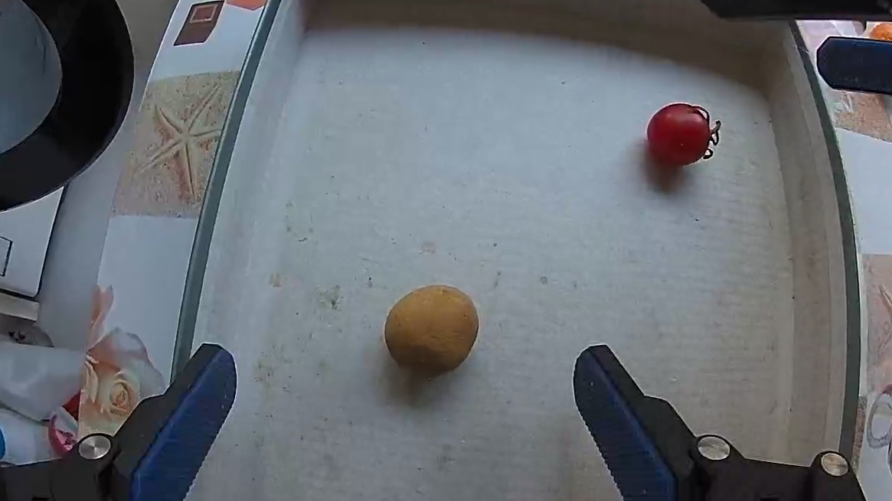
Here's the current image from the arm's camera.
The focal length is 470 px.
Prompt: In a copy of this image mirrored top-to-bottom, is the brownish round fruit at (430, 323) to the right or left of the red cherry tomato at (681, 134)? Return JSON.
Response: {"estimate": "left"}

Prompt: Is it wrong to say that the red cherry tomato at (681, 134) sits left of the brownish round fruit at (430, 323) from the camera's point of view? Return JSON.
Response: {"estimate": "yes"}

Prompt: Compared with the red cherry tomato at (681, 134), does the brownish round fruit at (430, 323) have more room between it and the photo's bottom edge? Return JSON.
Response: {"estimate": "no"}

